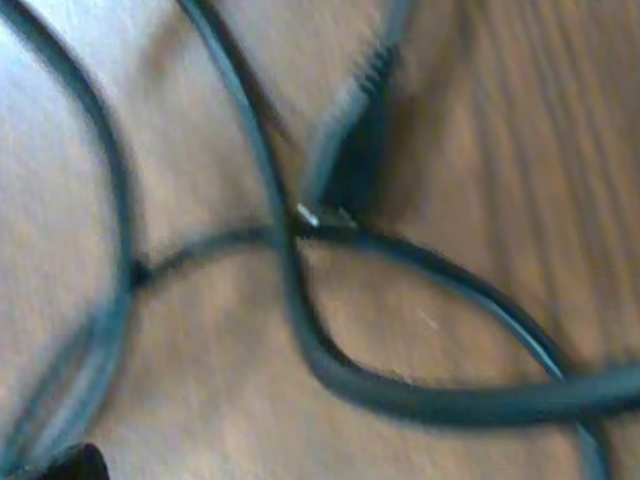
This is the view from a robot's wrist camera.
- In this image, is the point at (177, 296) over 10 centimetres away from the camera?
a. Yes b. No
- a
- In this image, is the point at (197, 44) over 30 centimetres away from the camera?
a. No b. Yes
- a
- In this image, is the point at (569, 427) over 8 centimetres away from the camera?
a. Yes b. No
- a
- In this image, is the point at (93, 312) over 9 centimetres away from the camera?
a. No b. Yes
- b
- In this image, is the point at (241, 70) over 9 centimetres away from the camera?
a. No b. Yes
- b
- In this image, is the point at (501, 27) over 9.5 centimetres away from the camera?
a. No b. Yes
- b
